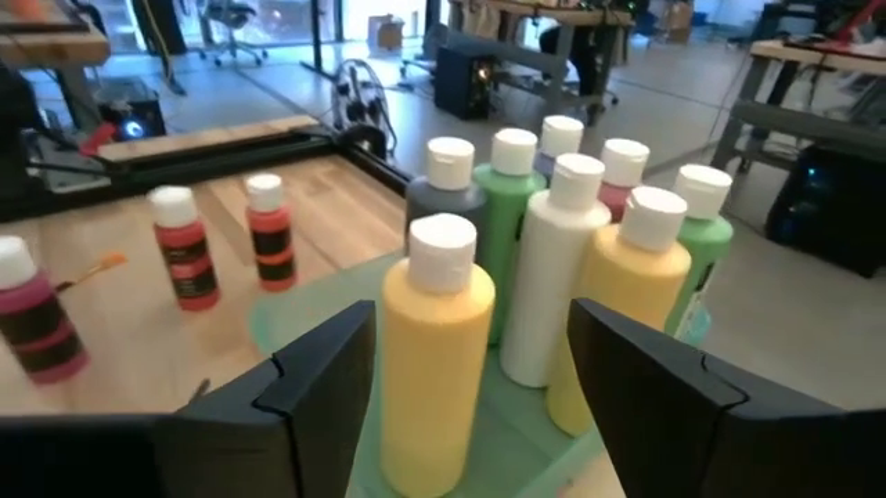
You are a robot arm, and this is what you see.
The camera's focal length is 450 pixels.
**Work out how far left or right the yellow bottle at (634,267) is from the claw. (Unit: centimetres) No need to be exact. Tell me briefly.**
About 9 cm to the right, I think.

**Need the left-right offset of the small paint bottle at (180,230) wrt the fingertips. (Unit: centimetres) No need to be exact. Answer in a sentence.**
It comes to 20 cm to the left.

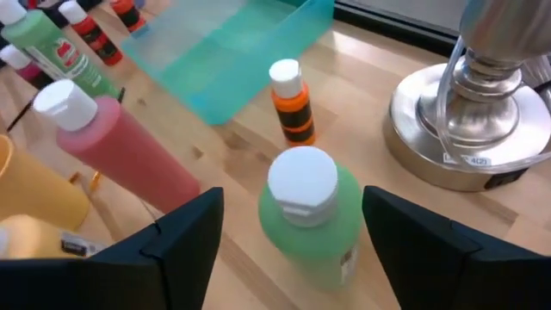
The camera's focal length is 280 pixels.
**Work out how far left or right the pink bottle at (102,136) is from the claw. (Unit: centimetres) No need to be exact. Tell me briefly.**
About 13 cm to the left, I think.

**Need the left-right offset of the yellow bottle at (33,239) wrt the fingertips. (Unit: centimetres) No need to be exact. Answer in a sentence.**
It comes to 15 cm to the left.

